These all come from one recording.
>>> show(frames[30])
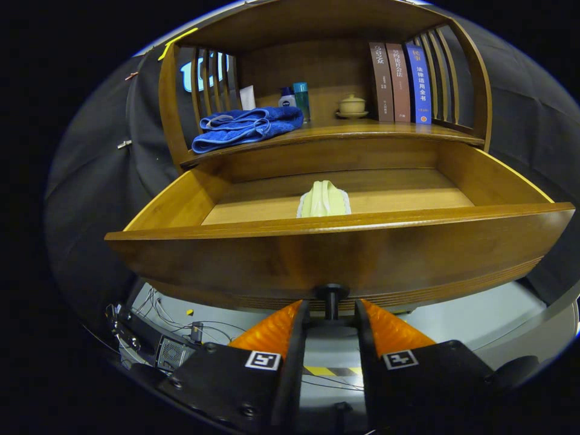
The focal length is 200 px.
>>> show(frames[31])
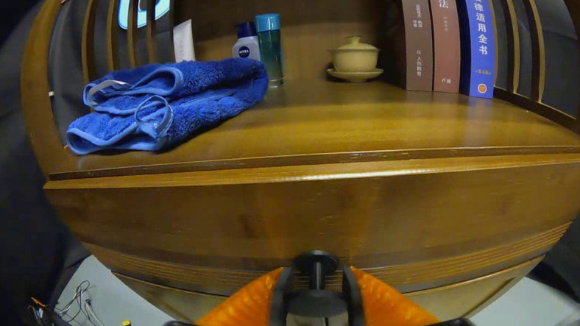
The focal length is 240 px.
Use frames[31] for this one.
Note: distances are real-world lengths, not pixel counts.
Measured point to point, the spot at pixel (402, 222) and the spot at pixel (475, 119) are 0.122 m apart.
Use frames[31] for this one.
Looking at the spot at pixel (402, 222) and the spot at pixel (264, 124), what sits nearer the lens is the spot at pixel (402, 222).
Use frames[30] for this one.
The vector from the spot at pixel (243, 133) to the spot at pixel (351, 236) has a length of 0.281 m.
